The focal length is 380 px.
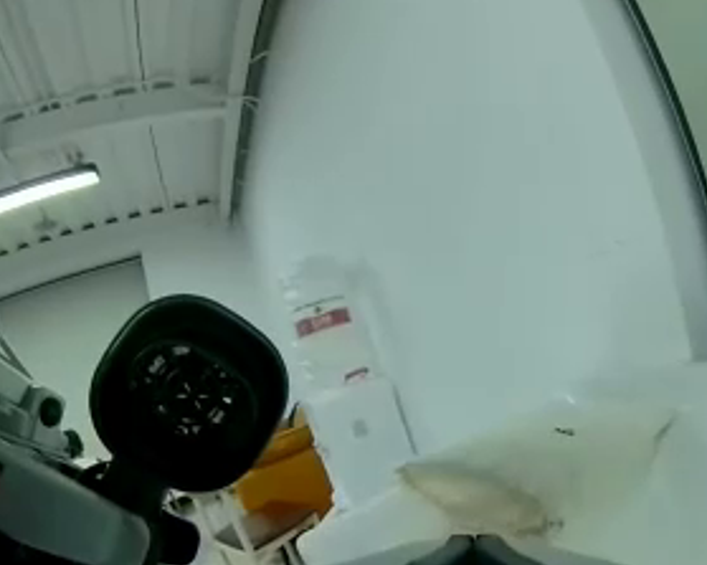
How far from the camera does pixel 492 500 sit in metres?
0.320

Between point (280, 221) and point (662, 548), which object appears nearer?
point (662, 548)

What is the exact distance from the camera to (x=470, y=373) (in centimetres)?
88.8

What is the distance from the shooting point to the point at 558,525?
0.863 ft

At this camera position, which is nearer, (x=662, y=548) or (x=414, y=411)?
(x=662, y=548)

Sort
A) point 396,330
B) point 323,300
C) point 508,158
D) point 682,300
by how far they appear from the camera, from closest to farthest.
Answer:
point 682,300, point 508,158, point 396,330, point 323,300

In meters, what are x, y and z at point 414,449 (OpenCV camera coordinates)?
(0.201, 0.606, 1.298)

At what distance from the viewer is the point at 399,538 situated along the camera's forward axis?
34.6cm

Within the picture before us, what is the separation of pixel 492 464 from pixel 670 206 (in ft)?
1.464

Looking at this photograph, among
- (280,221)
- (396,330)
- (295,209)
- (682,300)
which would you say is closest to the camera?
(682,300)

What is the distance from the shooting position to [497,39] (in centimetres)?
64.7

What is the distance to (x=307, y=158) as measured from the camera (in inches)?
69.27

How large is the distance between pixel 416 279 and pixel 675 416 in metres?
0.759

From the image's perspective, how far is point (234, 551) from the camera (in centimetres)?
131.4

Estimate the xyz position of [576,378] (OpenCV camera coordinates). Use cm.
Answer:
(38.6, 16.4, 57.7)

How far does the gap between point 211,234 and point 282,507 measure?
10.509 feet

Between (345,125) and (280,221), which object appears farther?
(280,221)

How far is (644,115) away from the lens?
45.7 cm

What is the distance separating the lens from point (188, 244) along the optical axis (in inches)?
162.98

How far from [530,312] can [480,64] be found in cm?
50.6

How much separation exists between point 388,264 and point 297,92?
1090 mm

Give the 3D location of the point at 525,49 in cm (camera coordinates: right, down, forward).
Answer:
(27.3, -42.3, 59.0)

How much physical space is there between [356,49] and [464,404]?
113.3cm
